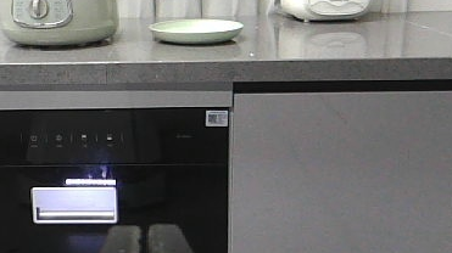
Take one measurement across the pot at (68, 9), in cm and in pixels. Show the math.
True span: about 23.7 cm
Opposite edges: (0, 11), (116, 9)
Apparent span = sqrt((116 - 0)^2 + (11 - 9)^2) = 116 px
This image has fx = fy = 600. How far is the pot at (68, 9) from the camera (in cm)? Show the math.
Distance from the camera = focal length * true span / apparent span = 600 * 23.7 / 116 = 122.6 cm
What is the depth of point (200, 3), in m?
1.658
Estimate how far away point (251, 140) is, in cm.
109.5
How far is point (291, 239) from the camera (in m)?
1.159
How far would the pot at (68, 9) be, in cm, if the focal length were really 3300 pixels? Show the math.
Distance from the camera = focal length * true span / apparent span = 3300 * 23.7 / 116 = 674.2 cm
